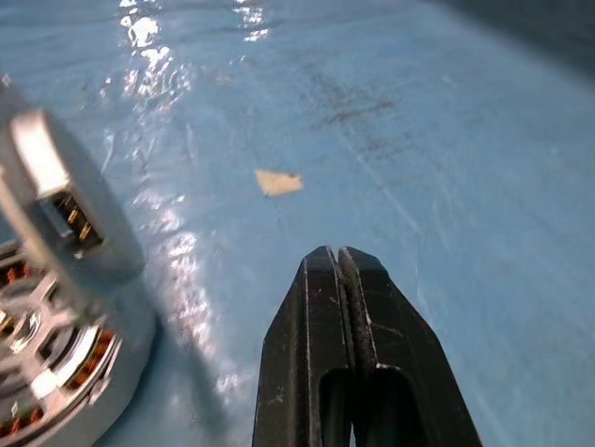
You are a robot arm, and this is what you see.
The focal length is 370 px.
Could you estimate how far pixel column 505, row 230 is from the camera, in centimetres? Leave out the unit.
20.7
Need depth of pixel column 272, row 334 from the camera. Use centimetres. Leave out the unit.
7.4
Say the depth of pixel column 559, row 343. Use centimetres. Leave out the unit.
16.6
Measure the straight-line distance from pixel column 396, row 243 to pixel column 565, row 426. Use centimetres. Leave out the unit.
10.3
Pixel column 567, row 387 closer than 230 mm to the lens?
Yep
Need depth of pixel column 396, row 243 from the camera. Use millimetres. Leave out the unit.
204
